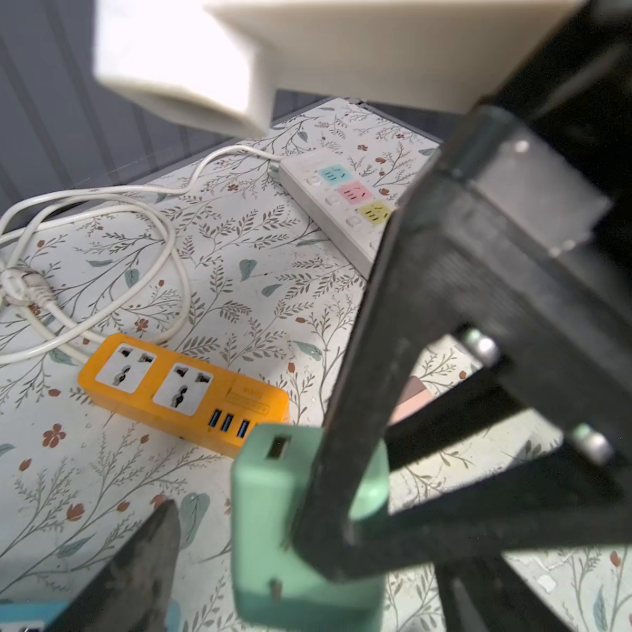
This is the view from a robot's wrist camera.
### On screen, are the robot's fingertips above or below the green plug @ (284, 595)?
Above.

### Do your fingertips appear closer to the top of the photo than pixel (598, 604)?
Yes.

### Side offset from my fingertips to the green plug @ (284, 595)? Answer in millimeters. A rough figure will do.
Left: 5 mm.

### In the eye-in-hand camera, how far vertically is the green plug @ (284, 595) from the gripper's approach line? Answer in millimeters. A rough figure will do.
Down: 14 mm.

